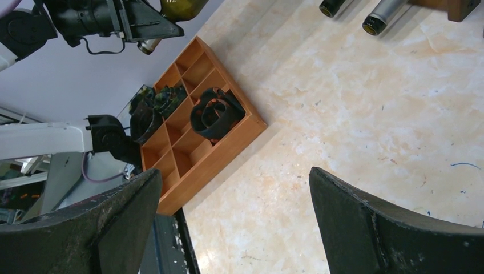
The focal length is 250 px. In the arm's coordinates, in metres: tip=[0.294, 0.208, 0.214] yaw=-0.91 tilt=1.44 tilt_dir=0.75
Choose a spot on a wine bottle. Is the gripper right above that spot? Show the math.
Wine bottle: at (374, 25)
Going straight down, the gripper lands at: (338, 227)
Error right in the picture ≈ 0.111 m
Error up in the picture ≈ 0.238 m
Picture right, in the arm's axes = (cos(yaw), sin(yaw)) = (cos(-0.91), sin(-0.91)) = (0.614, -0.790)
Picture up, in the arm's axes = (-sin(yaw), cos(yaw)) = (0.790, 0.614)
Move = error right · picture right + error up · picture up = 0.111 · (0.614, -0.790) + 0.238 · (0.790, 0.614) = (0.256, 0.058) m
Target = tip + move = (0.294, 0.208) + (0.256, 0.058) = (0.550, 0.266) m
Length of the move = √(0.256² + 0.058²) = 0.262 m
Lined up (within 0.02 m)? 0.262 ≥ 0.02, so no
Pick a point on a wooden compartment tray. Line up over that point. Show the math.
Wooden compartment tray: at (189, 160)
Going straight down, the gripper lands at: (338, 227)
Error right in the picture ≈ -0.264 m
Error up in the picture ≈ 0.162 m
Picture right, in the arm's axes = (cos(yaw), sin(yaw)) = (cos(-0.91), sin(-0.91)) = (0.614, -0.790)
Picture up, in the arm's axes = (-sin(yaw), cos(yaw)) = (0.790, 0.614)
Move = error right · picture right + error up · picture up = -0.264 · (0.614, -0.790) + 0.162 · (0.790, 0.614) = (-0.034, 0.308) m
Target = tip + move = (0.294, 0.208) + (-0.034, 0.308) = (0.260, 0.516) m
Length of the move = √((-0.034)² + 0.308²) = 0.310 m
Lined up already (within 0.02 m)? 0.310 ≥ 0.02, so no
